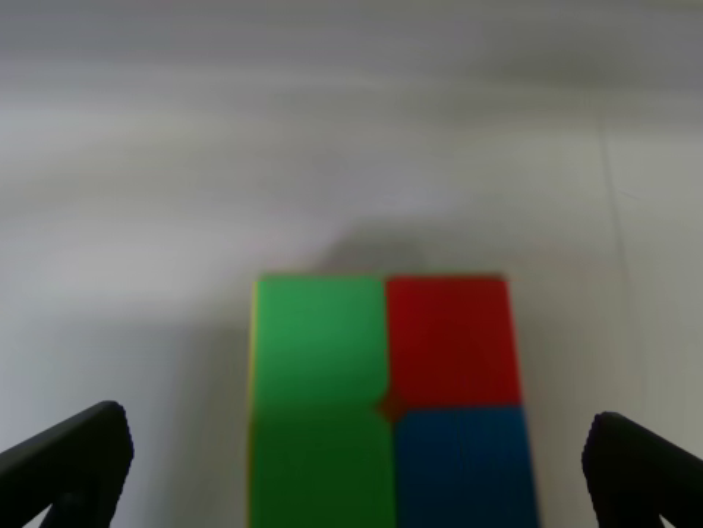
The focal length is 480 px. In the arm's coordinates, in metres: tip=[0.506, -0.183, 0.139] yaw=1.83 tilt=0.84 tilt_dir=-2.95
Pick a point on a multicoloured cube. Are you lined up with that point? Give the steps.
Multicoloured cube: at (391, 446)
Spot straight below the gripper: (359, 416)
Offset right in the image ≈ 0.005 m
Offset up in the image ≈ -0.005 m
Image right, in the arm's axes = (cos(yaw), sin(yaw)) = (cos(1.83), sin(1.83)) = (-0.256, 0.967)
Image up, in the arm's axes = (-sin(yaw), cos(yaw)) = (-0.967, -0.256)
Move = offset right × image right + offset up × image up = 0.005 × (-0.256, 0.967) + (-0.005) × (-0.967, -0.256) = (0.004, 0.006) m
Goal = tip + move = (0.506, -0.183) + (0.004, 0.006) = (0.510, -0.177) m
Distance to move = √(0.004² + 0.006²) = 0.007 m
Lined up (within 0.02 m)? 0.007 < 0.02, so yes
